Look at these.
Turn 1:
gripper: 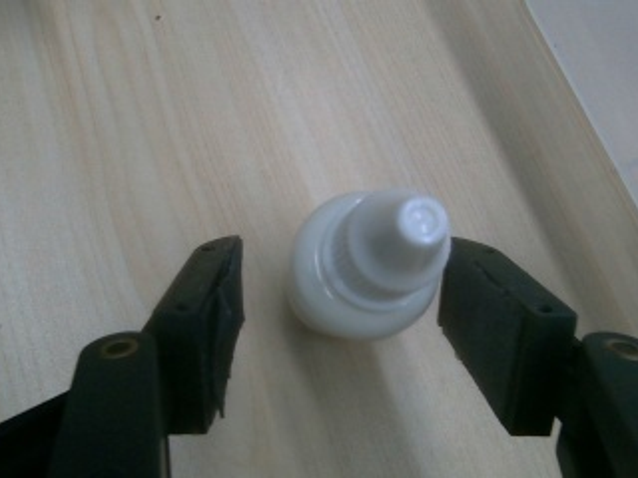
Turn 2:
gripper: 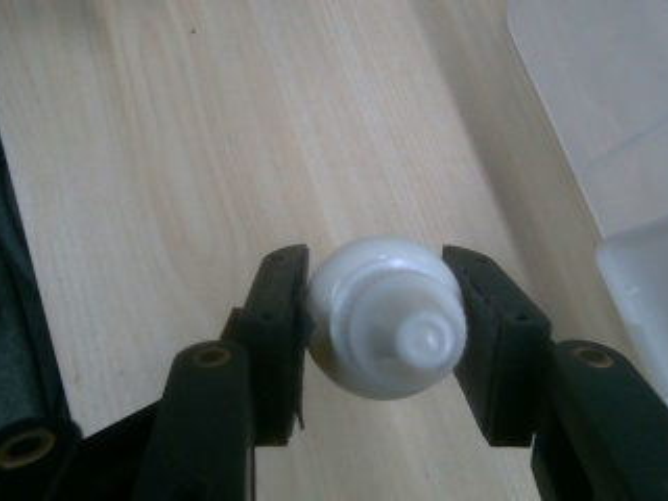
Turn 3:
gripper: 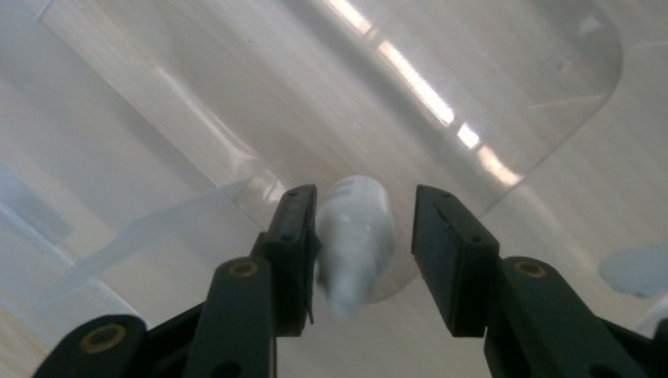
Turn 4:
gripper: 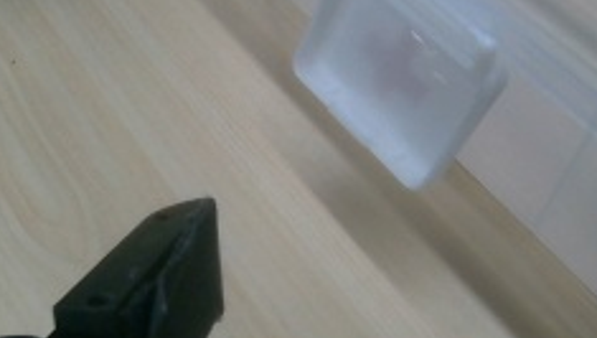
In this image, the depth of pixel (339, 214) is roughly 0.232 metres.
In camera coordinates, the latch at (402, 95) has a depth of 0.177 metres.
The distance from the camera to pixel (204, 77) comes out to 0.274 metres.
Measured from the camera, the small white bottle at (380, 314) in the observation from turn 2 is 0.077 metres away.
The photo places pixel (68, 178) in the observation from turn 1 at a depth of 0.135 metres.
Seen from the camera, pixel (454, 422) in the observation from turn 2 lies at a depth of 0.168 metres.
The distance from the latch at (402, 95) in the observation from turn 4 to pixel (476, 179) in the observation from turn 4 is 0.072 metres.
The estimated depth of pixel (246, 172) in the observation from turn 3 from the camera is 0.168 metres.
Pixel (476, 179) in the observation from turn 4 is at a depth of 0.228 metres.
